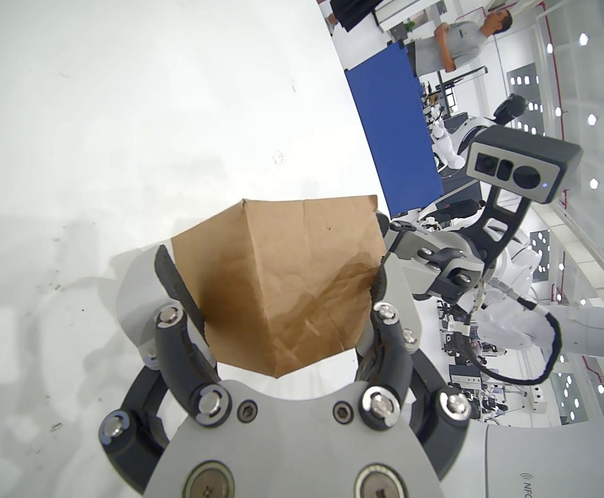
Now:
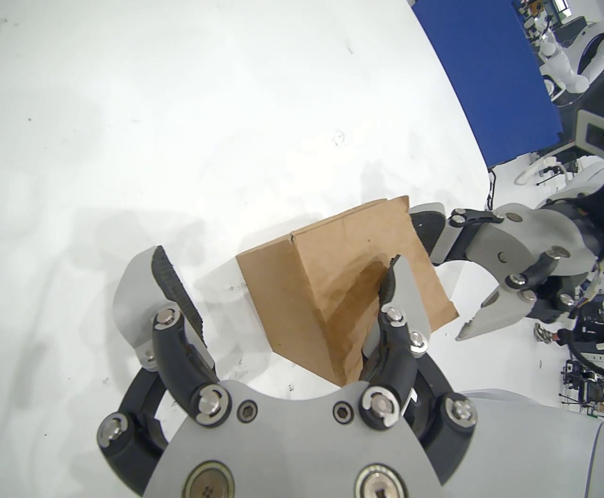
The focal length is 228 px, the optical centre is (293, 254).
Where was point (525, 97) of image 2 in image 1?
[420, 163]
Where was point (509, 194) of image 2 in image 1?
hidden
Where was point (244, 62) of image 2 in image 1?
[196, 61]
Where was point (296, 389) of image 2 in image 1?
hidden
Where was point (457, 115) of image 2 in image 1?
[371, 165]
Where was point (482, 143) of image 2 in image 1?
[386, 194]
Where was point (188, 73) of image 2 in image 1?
[135, 50]
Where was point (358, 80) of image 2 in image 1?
[298, 114]
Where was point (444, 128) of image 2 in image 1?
[361, 173]
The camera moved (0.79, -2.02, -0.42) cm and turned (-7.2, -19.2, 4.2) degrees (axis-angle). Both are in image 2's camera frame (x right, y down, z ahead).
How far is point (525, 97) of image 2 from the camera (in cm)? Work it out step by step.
In image 1: (420, 163)
Lens distortion: too large to triangulate
Depth: about 62.5 cm
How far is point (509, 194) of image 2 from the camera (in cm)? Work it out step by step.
In image 1: hidden, so can't triangulate
Depth: about 282.1 cm
